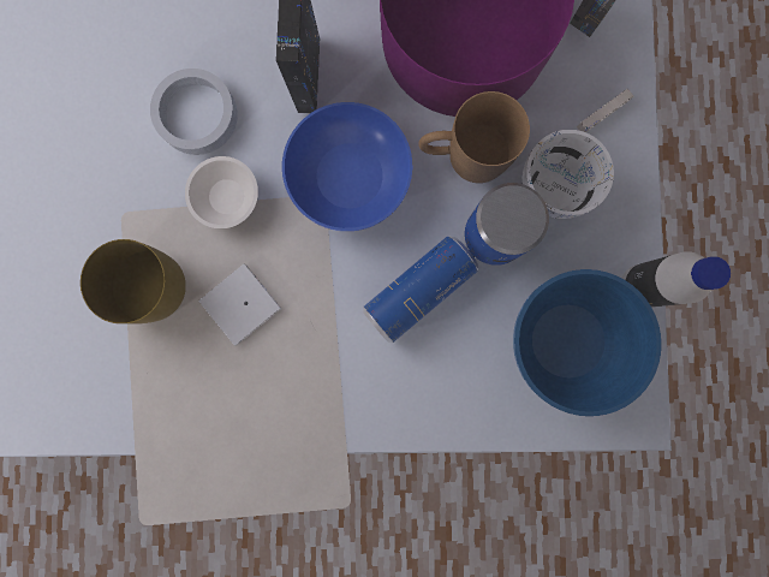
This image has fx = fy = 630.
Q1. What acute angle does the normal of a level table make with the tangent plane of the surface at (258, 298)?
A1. 90 deg

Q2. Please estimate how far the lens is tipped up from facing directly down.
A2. 4 deg

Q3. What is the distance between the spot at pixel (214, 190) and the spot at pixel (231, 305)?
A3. 14cm

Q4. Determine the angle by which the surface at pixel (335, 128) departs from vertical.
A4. 47 deg

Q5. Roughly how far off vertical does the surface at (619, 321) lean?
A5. 31 deg

